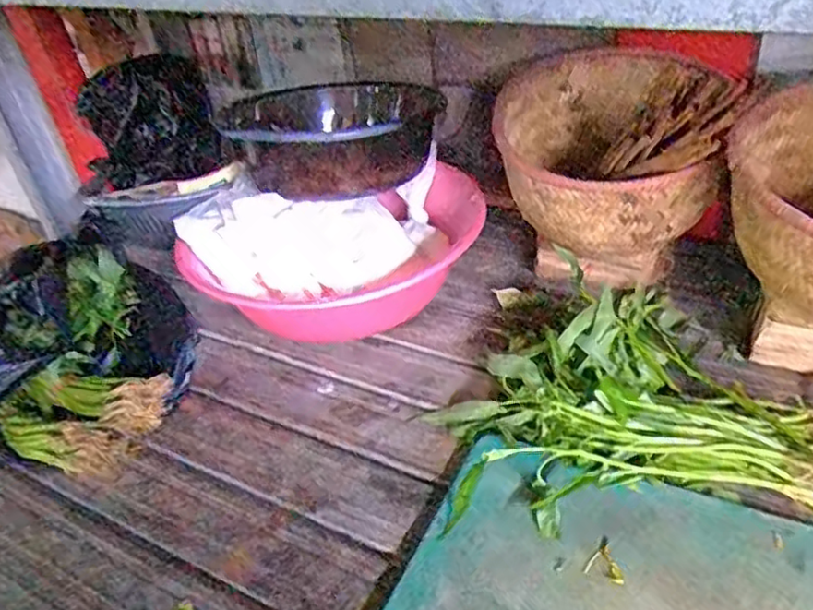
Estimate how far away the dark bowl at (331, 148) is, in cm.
88.4
